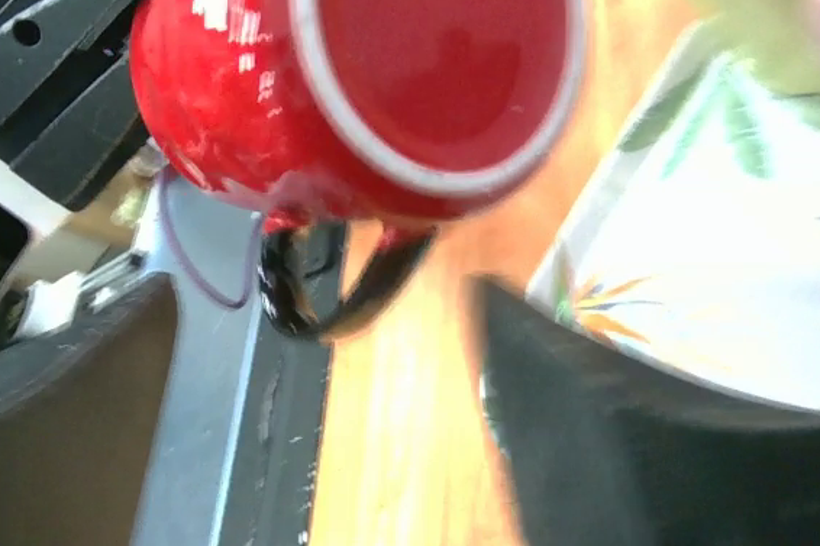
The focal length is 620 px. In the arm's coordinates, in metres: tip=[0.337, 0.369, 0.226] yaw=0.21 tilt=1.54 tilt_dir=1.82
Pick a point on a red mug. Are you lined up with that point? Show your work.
Red mug: at (357, 42)
Where the gripper would land if lowered vertically: (346, 304)
Error right in the picture ≈ 0.053 m
Error up in the picture ≈ 0.014 m
Picture right, in the arm's axes = (cos(yaw), sin(yaw)) = (cos(0.21), sin(0.21)) = (0.978, 0.208)
Picture up, in the arm's axes = (-sin(yaw), cos(yaw)) = (-0.208, 0.978)
Move = error right · picture right + error up · picture up = 0.053 · (0.978, 0.208) + 0.014 · (-0.208, 0.978) = (0.049, 0.025) m
Target = tip + move = (0.337, 0.369) + (0.049, 0.025) = (0.386, 0.394) m
Distance to move = √(0.049² + 0.025²) = 0.055 m
Lined up (within 0.02 m)? 0.055 ≥ 0.02, so no
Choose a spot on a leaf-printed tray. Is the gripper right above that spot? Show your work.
Leaf-printed tray: at (749, 212)
Where the gripper would land if lowered vertically: (346, 304)
Error right in the picture ≈ 0.059 m
Error up in the picture ≈ 0.090 m
Picture right, in the arm's axes = (cos(yaw), sin(yaw)) = (cos(0.21), sin(0.21)) = (0.978, 0.208)
Picture up, in the arm's axes = (-sin(yaw), cos(yaw)) = (-0.208, 0.978)
Move = error right · picture right + error up · picture up = 0.059 · (0.978, 0.208) + 0.090 · (-0.208, 0.978) = (0.039, 0.100) m
Target = tip + move = (0.337, 0.369) + (0.039, 0.100) = (0.376, 0.469) m
Distance to move = √(0.039² + 0.100²) = 0.107 m
Lined up (within 0.02 m)? 0.107 ≥ 0.02, so no
